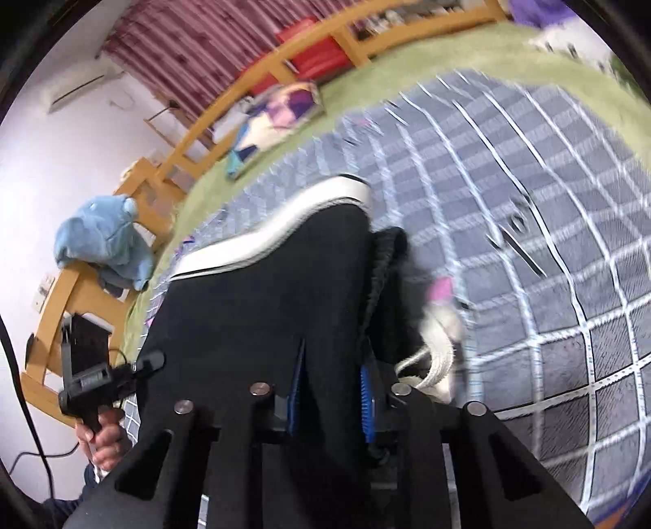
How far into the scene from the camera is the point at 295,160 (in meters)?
0.455

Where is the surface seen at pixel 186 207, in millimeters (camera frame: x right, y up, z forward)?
(-695, 325, 1032)

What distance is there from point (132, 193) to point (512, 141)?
1.469 m

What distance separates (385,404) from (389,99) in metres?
0.513

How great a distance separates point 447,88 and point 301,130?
0.402 metres

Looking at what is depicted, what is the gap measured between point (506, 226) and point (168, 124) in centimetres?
304.2

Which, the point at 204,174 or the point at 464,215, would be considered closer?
the point at 464,215

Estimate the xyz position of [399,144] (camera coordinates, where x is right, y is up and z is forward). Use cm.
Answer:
(8.8, 16.9, 28.6)

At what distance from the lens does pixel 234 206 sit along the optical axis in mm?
523

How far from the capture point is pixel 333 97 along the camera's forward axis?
62.7 centimetres

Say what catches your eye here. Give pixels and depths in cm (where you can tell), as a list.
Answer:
- patchwork pillow (277,118): 61.5 cm
- blue plush (102,240)
- wide bed (407,65): 49.8 cm
- air conditioner (77,90)

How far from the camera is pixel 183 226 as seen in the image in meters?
0.861

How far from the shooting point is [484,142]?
0.681 feet

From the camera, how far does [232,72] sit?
1.661m

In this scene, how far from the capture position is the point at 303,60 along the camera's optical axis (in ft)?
4.955

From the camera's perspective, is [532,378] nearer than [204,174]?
Yes

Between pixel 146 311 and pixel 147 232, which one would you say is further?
pixel 147 232

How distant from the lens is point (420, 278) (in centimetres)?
18.5
